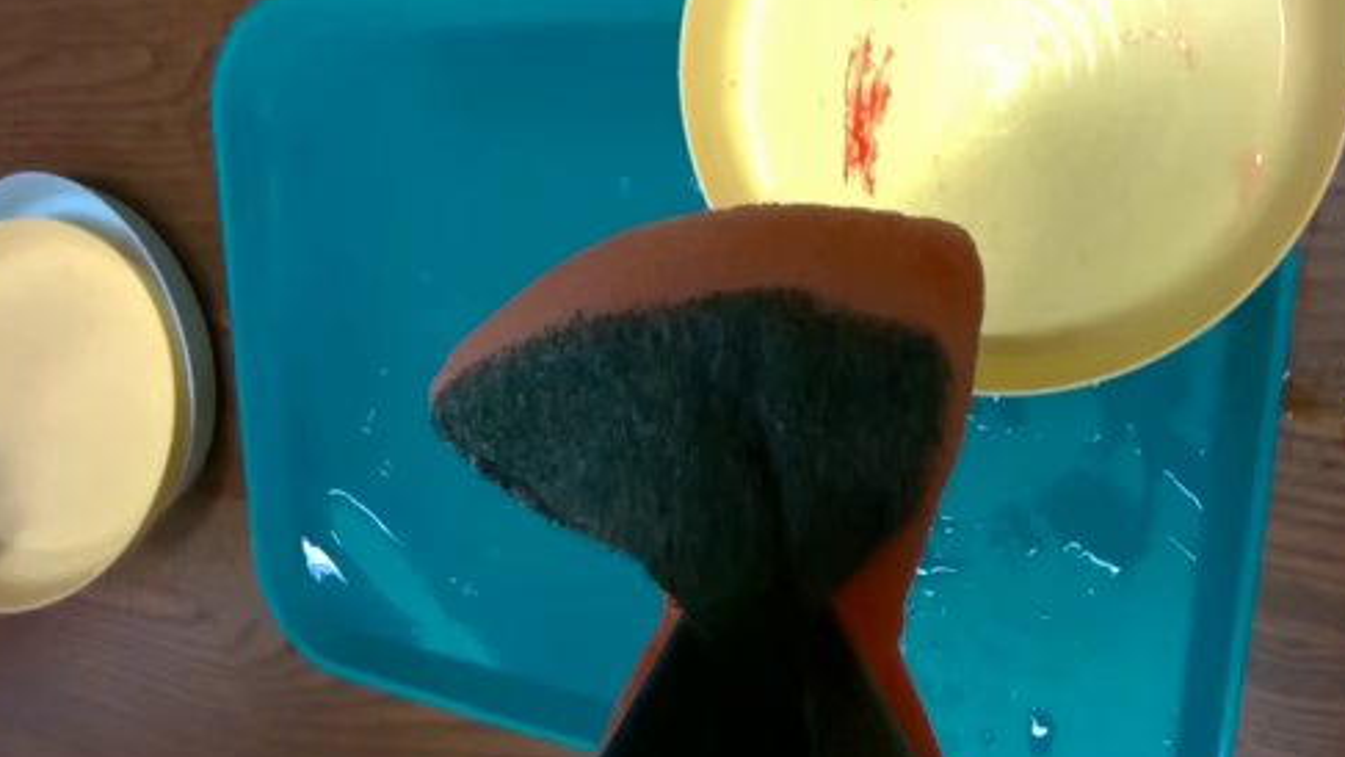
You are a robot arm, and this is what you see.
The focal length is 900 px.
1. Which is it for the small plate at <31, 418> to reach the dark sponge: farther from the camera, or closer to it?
closer
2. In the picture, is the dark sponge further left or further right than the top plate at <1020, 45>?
left
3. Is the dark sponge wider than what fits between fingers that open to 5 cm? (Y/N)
N
